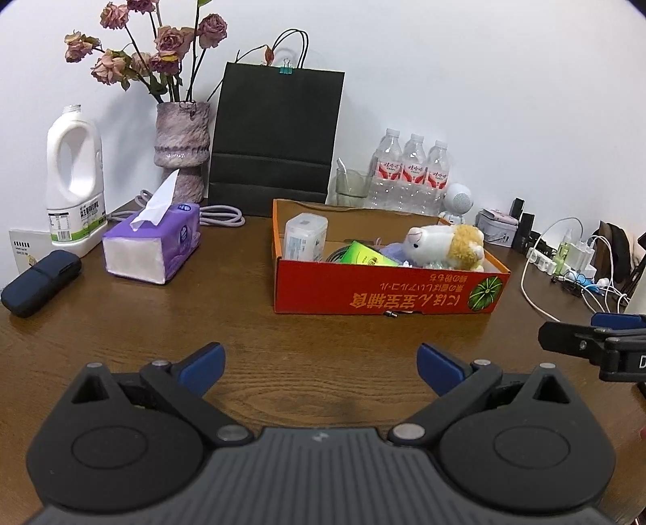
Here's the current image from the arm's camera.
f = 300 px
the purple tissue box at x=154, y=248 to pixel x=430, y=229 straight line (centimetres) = 36.8
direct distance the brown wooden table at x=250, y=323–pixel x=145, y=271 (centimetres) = 16.0
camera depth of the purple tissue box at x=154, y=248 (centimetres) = 32.7
